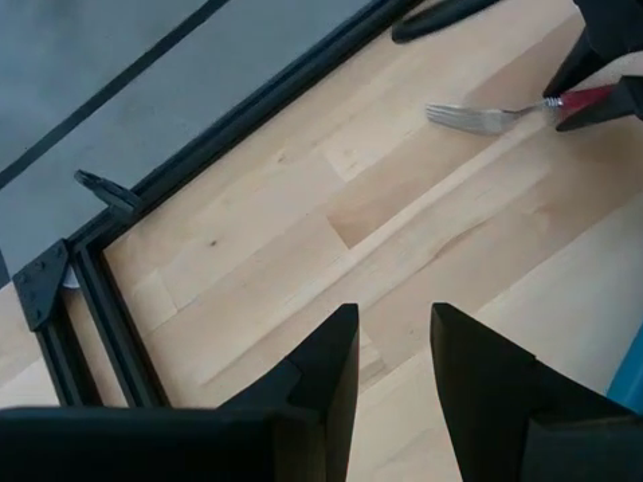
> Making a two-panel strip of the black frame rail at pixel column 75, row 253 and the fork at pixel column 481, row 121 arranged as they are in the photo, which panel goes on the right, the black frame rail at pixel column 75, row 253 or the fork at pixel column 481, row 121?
the fork
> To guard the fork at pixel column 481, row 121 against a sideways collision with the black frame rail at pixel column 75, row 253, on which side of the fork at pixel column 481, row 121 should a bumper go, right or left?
left
